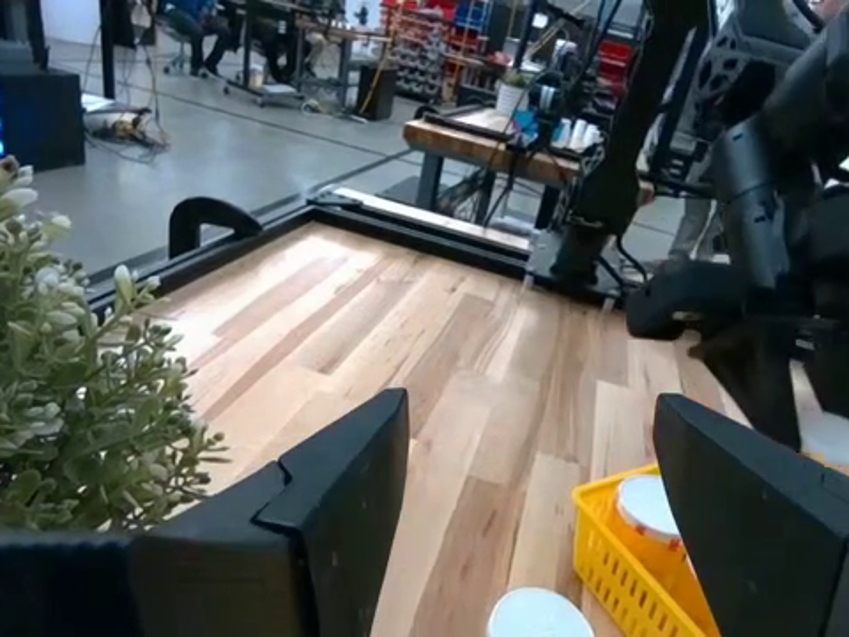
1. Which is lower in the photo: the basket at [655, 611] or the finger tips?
In the photo, the basket at [655, 611] appears lower than the finger tips.
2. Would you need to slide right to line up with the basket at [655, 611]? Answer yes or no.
Yes
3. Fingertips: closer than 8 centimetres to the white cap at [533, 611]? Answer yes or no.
No
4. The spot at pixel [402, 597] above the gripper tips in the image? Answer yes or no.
No.
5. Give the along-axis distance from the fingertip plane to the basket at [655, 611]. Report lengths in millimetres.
Still 123 millimetres.
